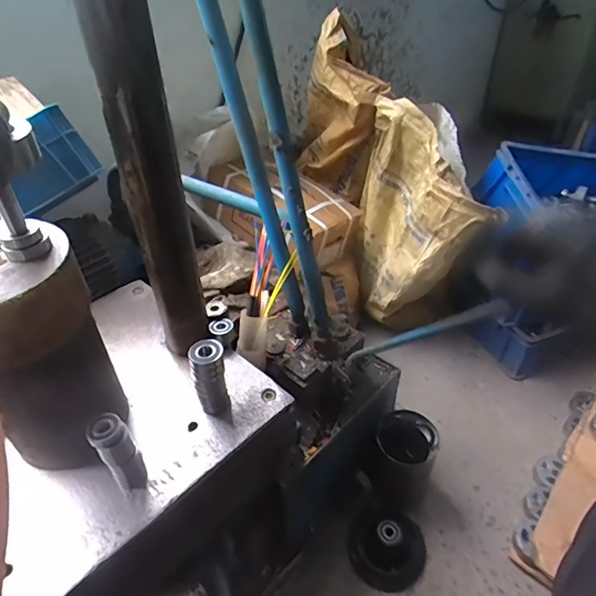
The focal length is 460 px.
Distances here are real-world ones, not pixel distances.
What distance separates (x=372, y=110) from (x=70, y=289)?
866 mm

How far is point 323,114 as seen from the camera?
1296 mm

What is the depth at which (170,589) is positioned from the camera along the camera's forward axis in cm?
77.9

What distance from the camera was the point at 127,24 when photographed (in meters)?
0.412

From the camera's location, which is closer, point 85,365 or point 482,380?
point 85,365

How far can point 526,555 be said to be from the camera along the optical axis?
0.849 m

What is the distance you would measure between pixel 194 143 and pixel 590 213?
99.9cm

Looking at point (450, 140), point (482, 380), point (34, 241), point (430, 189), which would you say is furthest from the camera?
point (482, 380)

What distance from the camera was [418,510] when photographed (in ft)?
3.098

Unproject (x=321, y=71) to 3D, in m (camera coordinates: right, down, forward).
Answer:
(0.057, -0.559, 1.146)

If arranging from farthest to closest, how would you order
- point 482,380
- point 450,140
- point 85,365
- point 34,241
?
point 482,380
point 450,140
point 85,365
point 34,241

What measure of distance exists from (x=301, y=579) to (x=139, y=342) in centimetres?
52.9

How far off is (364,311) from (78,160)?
2.814 feet

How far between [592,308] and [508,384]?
3.203ft

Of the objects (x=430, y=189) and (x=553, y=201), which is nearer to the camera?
(x=430, y=189)

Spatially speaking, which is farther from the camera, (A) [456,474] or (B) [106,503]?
(A) [456,474]

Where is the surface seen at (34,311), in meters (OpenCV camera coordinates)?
(-0.225, 0.012, 0.396)

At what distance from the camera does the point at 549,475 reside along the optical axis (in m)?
0.970

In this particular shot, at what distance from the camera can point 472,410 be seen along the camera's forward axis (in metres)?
1.138

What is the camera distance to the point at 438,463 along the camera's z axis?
40.55 inches

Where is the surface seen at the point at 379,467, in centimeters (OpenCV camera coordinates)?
(17.2, 35.9, 98.1)

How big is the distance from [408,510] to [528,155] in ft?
3.158

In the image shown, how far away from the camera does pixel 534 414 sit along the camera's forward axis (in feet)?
3.786
